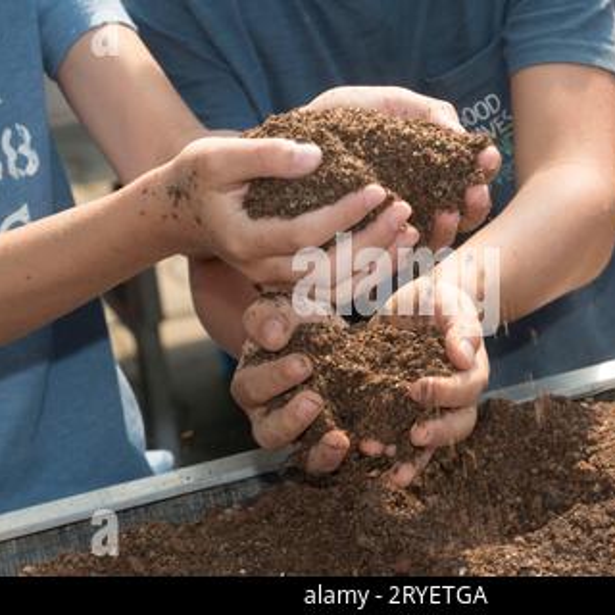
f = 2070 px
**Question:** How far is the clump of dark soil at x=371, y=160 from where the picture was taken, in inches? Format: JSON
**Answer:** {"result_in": 54.0}

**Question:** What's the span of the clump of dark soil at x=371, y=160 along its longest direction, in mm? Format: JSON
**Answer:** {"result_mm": 160}

